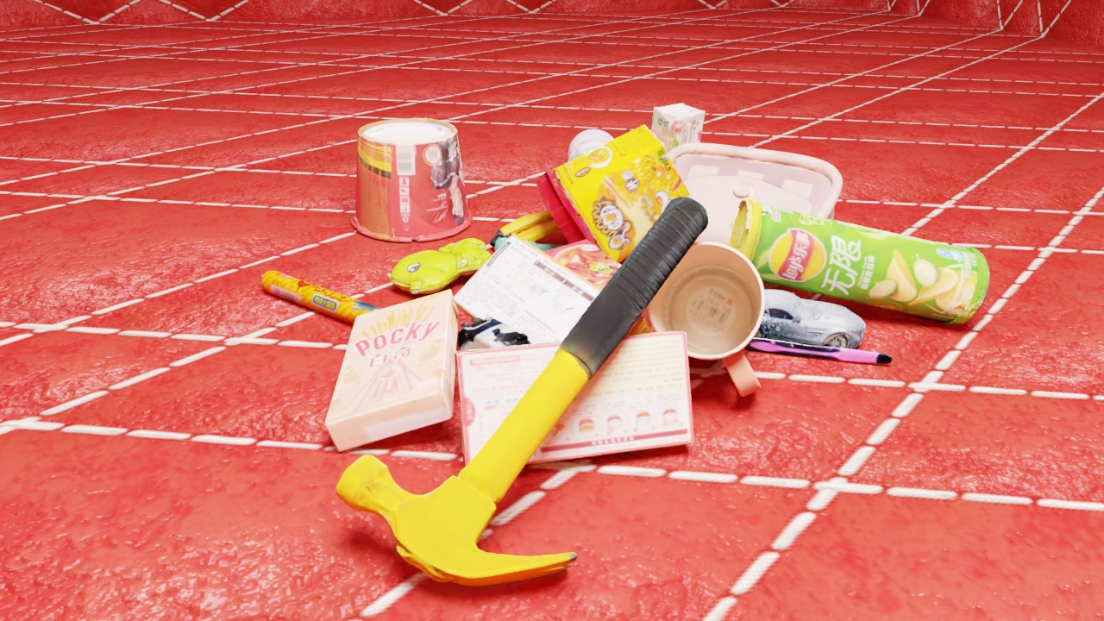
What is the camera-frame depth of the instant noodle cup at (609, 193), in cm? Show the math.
Opposite edges: (576, 225), (675, 167)
Real span parallel to the image plane ≈ 11.4 cm
Span in the image = √((675 − 576)² + (225 − 167)²) = 115 px
Focal length ≈ 790 px
Depth = focal length × real span / span in the image = 790 × 11.4 / 115 = 78.3 cm
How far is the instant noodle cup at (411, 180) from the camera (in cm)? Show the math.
Opposite edges: (411, 117), (411, 242)
Real span parallel to the image plane ≈ 14.0 cm
Span in the image = 242 − 117 = 125 px
Depth = focal length × real span / span in the image = 790 × 14.0 / 125 = 88.5 cm
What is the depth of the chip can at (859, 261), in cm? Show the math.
Opposite edges: (730, 234), (987, 291)
Real span parallel to the image plane ≈ 23.5 cm
Span in the image = √((987 − 730)² + (291 − 234)²) = 263 px
Depth = focal length × real span / span in the image = 790 × 23.5 / 263 = 70.6 cm
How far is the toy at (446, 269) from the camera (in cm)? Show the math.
Opposite edges: (391, 281), (491, 253)
Real span parallel to the image plane ≈ 10.0 cm
Span in the image = √((491 − 391)² + (281 − 253)²) = 104 px
Depth = focal length × real span / span in the image = 790 × 10.0 / 104 = 76.0 cm
